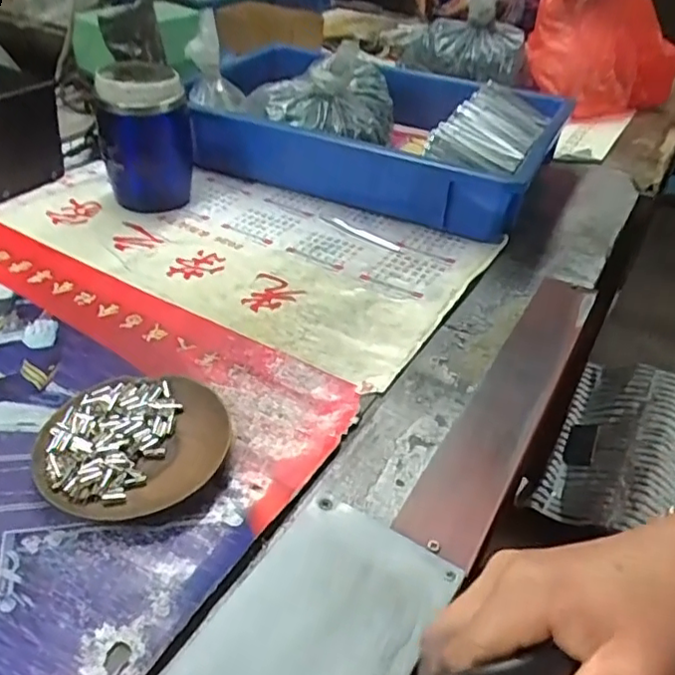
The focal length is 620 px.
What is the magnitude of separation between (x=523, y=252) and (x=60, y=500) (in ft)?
1.541

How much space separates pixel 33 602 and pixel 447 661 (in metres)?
0.209

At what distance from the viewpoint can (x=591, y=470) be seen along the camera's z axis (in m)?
1.101

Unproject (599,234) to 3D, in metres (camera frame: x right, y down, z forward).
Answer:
(0.277, -0.109, 0.657)

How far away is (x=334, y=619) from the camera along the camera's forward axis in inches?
12.21

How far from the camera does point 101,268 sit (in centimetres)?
55.0

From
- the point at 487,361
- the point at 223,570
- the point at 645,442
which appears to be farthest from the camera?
the point at 645,442

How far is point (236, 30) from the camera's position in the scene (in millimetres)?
1211

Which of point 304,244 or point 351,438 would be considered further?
point 304,244

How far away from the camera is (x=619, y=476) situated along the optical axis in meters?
1.072

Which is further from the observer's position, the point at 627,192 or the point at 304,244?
the point at 627,192

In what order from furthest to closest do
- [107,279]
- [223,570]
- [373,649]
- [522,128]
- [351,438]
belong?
[522,128] > [107,279] > [351,438] > [223,570] > [373,649]

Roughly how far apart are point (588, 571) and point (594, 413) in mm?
1044

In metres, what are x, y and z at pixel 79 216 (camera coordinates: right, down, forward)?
(-0.256, -0.120, 0.614)

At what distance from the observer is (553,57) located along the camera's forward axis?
2.866 ft

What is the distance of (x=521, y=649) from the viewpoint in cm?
24.4

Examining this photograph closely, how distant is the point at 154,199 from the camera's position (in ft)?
2.062

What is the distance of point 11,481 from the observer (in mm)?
373

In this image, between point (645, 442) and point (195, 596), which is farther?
point (645, 442)

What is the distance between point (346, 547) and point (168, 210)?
1.389ft

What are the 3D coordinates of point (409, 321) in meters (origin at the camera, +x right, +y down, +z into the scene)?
(0.060, -0.014, 0.515)

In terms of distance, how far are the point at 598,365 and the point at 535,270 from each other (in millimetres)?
805

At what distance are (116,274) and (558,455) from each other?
0.892 metres
